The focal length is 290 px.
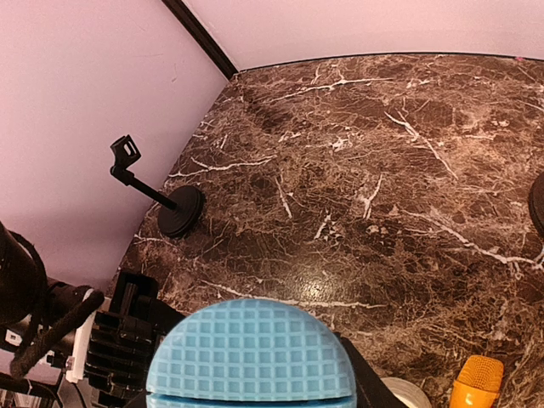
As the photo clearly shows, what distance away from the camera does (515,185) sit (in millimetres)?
267

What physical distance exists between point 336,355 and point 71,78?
2.195ft

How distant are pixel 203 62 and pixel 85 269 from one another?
61.7cm

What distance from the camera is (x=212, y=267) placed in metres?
0.45

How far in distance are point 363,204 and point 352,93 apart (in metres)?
0.23

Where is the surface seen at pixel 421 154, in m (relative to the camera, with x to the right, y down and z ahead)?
(0.218, -0.070, 0.361)

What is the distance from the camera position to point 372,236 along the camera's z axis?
34.5 cm

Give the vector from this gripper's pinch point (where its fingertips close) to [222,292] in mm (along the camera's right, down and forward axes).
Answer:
(-62, 79, 325)

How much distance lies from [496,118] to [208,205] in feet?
1.66

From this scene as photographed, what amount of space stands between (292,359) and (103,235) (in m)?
0.66

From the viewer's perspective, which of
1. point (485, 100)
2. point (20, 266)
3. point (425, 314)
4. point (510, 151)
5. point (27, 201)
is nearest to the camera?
point (20, 266)

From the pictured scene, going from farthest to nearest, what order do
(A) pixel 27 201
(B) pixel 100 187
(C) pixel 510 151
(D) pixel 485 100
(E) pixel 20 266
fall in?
(B) pixel 100 187
(A) pixel 27 201
(D) pixel 485 100
(C) pixel 510 151
(E) pixel 20 266

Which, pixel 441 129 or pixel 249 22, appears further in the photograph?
pixel 249 22

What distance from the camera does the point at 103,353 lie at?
0.09 m

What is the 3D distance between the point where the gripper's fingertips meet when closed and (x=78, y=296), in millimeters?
153

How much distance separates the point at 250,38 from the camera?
2.161 feet

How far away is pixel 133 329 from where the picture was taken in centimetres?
10.2

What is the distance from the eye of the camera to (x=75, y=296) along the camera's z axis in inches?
6.71

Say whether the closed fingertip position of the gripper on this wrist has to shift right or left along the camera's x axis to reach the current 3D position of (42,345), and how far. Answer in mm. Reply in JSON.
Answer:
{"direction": "left", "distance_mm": 87}

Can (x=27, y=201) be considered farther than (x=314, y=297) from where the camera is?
Yes

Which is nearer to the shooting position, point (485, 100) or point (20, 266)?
point (20, 266)

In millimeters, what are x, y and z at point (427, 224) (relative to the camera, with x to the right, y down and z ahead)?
(197, 24, 314)

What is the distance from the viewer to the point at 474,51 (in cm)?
40.0

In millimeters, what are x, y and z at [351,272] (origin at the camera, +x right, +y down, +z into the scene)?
(106, 82, 337)

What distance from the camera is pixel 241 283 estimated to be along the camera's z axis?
41.0 centimetres

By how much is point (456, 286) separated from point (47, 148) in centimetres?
71.6

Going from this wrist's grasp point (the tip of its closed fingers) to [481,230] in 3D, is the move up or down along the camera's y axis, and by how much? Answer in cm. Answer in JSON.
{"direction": "up", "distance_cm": 2.2}
